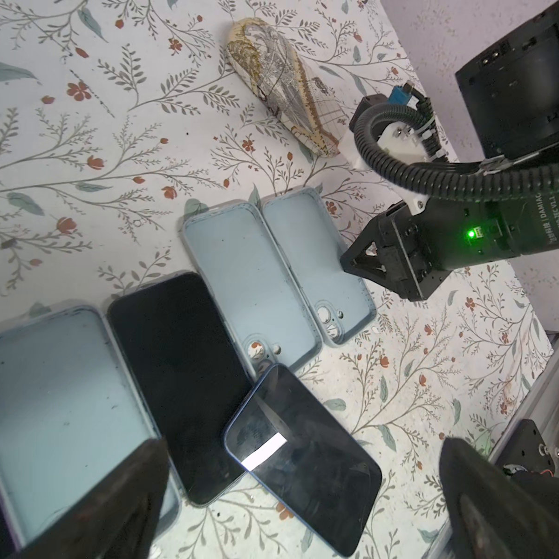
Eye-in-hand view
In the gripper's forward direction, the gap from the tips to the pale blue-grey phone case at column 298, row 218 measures 25.0 centimetres.
